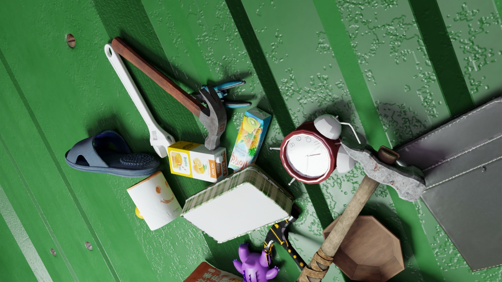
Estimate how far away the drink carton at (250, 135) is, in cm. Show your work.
Edges: (258, 107), (236, 171)
Physical span parallel to the image plane: about 12.0 cm
Span in the image = sqrt((258 - 236)^2 + (171 - 107)^2) = 68 px
Focal length: about 360 px
Depth = focal length * physical span / span in the image = 360 * 12.0 / 68 = 63.5 cm
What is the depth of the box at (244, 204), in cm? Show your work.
Edges: (196, 227), (279, 185)
Physical span parallel to the image plane: about 17.4 cm
Span in the image = sqrt((279 - 196)^2 + (227 - 185)^2) = 93 px
Depth = focal length * physical span / span in the image = 360 * 17.4 / 93 = 67.4 cm
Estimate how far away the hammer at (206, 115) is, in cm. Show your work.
Edges: (116, 36), (219, 145)
Physical span parallel to the image plane: about 28.6 cm
Span in the image = sqrt((219 - 116)^2 + (145 - 36)^2) = 150 px
Depth = focal length * physical span / span in the image = 360 * 28.6 / 150 = 68.6 cm
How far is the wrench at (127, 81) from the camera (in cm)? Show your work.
Edges: (104, 48), (168, 146)
Physical span parallel to the image plane: about 24.7 cm
Span in the image = sqrt((168 - 104)^2 + (146 - 48)^2) = 117 px
Depth = focal length * physical span / span in the image = 360 * 24.7 / 117 = 76.0 cm
